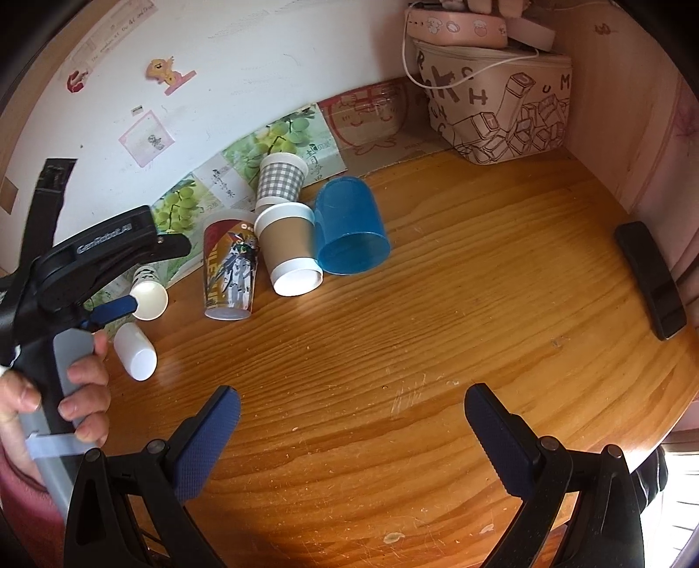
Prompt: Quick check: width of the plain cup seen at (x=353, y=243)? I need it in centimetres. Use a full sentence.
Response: The physical width of the plain cup seen at (x=353, y=243) comes out to 6.6 centimetres.

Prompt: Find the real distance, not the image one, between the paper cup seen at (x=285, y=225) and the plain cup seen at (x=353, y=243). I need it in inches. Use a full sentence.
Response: The estimated distance from the plain cup seen at (x=353, y=243) to the paper cup seen at (x=285, y=225) is 3.1 inches.

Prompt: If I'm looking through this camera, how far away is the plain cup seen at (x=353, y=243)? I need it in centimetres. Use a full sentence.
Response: Measured from the camera, the plain cup seen at (x=353, y=243) is 29.5 centimetres away.

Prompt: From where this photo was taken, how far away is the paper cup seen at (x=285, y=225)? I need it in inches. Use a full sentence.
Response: The distance from the camera to the paper cup seen at (x=285, y=225) is 10.3 inches.

